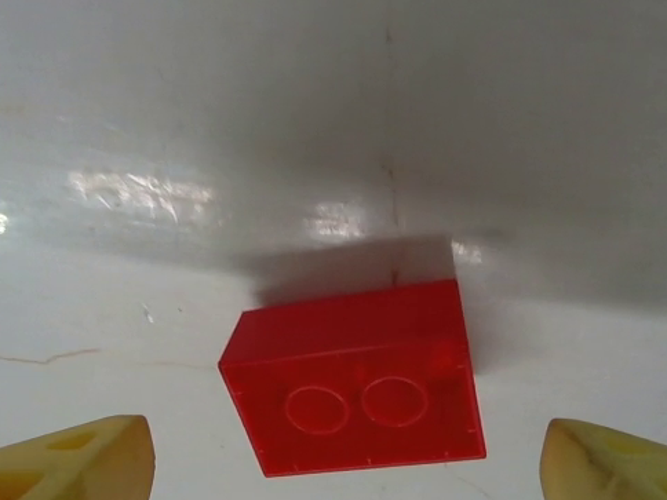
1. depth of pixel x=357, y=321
4.2 in
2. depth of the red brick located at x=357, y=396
4.1 in
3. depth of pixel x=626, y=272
4.4 in
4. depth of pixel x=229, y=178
4.4 in
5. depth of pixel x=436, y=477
5.7 in
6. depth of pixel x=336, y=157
4.2 in
